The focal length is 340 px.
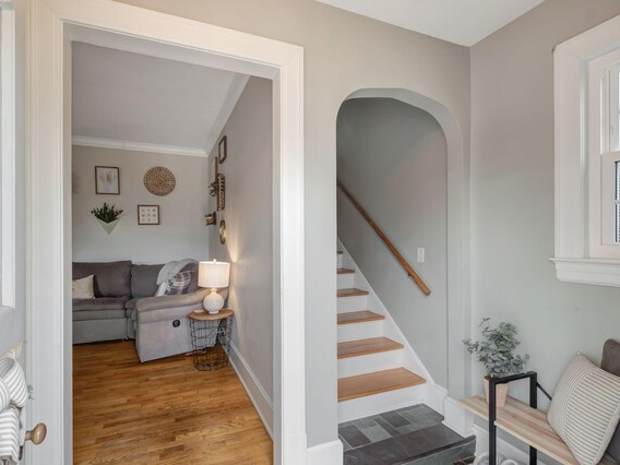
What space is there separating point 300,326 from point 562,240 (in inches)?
54.6

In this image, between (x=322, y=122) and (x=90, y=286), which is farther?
(x=90, y=286)

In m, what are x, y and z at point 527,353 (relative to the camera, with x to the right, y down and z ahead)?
(1.21, 0.67, 1.90)

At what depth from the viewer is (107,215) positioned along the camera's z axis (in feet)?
15.6

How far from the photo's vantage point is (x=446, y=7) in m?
1.82

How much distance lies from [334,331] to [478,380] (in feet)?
3.51

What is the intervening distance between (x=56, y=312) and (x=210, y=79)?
2326 mm

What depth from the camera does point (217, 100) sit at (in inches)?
134

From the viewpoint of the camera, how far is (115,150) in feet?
16.0

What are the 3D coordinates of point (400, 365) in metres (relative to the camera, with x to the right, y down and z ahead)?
(0.73, 1.08, 2.74)

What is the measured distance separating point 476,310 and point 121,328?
402 centimetres

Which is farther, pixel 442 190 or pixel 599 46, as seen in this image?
pixel 442 190

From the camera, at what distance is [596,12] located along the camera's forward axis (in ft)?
5.21

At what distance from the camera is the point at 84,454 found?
1.99 metres

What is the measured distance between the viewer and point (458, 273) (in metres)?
2.23

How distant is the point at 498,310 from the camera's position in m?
2.06

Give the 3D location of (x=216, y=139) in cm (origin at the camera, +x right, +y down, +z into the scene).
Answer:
(-124, -124, 444)

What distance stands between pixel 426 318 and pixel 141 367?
9.12ft

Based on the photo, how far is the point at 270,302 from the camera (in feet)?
7.24

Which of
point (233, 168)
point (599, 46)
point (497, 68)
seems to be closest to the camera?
point (599, 46)

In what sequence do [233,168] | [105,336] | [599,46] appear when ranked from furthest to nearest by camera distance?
1. [105,336]
2. [233,168]
3. [599,46]

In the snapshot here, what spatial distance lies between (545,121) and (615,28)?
441 mm

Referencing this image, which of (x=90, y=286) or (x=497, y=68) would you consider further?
(x=90, y=286)
